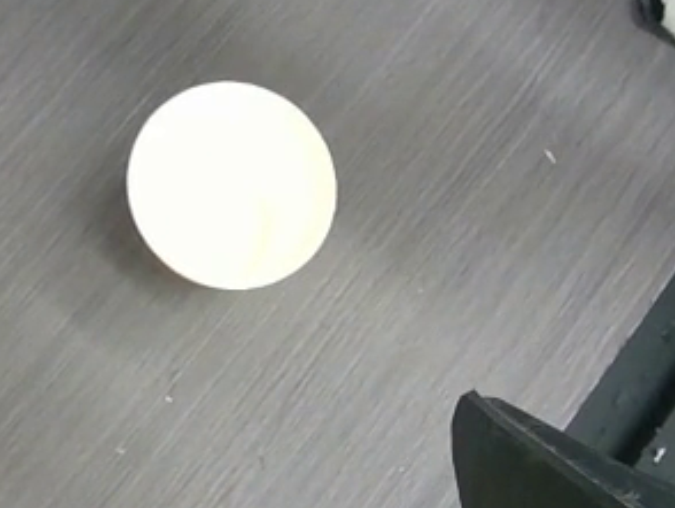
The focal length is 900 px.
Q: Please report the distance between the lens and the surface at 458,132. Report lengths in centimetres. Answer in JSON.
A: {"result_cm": 51.2}
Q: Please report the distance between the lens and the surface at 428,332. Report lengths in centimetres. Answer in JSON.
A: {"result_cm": 48.5}
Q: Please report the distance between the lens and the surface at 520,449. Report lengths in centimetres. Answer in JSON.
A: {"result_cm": 12.2}
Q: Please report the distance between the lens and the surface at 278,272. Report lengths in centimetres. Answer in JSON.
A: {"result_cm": 37.4}
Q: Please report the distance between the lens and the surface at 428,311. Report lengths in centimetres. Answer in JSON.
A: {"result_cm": 48.7}
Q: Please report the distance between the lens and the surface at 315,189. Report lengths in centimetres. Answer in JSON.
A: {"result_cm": 38.6}
